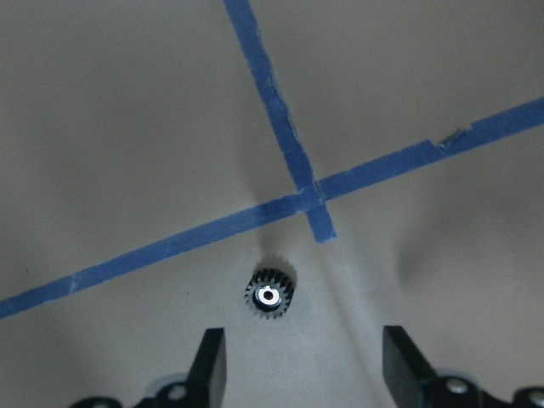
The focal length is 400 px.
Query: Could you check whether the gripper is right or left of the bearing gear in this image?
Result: right
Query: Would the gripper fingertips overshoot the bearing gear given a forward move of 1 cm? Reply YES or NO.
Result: NO
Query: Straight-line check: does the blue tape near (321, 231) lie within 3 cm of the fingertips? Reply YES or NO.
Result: NO
